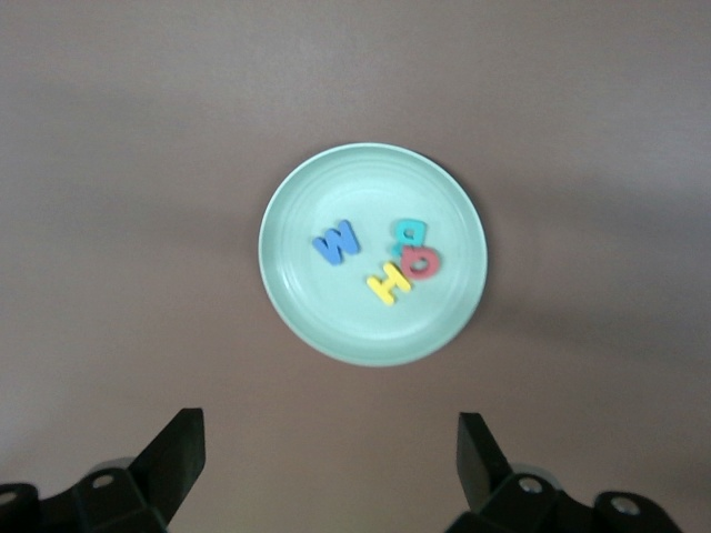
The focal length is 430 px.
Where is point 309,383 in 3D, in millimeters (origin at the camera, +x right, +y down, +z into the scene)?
(-52, 118, 453)

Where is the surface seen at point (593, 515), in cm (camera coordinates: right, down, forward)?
(5.4, 5.7, 9.9)

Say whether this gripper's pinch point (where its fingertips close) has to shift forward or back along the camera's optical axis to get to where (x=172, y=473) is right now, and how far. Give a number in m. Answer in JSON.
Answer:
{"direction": "back", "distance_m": 0.039}

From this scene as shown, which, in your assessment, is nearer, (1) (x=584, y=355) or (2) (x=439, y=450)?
(1) (x=584, y=355)

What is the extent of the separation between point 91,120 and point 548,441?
21.29 inches

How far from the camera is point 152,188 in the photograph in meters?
0.416

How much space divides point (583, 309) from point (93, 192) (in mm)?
481

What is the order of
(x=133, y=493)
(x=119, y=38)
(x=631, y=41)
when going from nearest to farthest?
1. (x=133, y=493)
2. (x=631, y=41)
3. (x=119, y=38)

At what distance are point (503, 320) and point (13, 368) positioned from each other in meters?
0.574

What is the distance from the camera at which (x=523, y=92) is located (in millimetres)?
334

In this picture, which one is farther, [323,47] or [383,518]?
[383,518]

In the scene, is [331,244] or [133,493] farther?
[331,244]

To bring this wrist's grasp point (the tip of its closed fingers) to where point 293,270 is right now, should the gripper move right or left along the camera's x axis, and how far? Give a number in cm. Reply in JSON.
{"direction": "left", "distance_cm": 5.1}

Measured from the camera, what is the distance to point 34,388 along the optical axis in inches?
20.73

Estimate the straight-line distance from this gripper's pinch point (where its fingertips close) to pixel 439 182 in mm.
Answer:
243

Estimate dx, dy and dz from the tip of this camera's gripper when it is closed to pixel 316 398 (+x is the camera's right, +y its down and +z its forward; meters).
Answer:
(-0.035, 0.072, 0.293)

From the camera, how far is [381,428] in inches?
17.85

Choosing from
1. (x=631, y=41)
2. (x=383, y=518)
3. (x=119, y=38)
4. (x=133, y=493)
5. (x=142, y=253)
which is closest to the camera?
(x=133, y=493)

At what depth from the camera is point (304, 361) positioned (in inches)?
17.53

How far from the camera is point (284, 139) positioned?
0.379 meters

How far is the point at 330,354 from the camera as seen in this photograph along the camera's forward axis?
0.405m

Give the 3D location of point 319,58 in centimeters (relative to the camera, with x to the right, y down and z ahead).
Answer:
(-3.3, -17.6, 35.3)

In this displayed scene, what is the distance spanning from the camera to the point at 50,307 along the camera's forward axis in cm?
48.3

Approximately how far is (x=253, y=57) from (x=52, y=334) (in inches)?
15.44

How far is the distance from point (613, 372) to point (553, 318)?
0.077 m

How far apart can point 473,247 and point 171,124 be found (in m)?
0.293

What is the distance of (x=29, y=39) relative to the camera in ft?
1.286
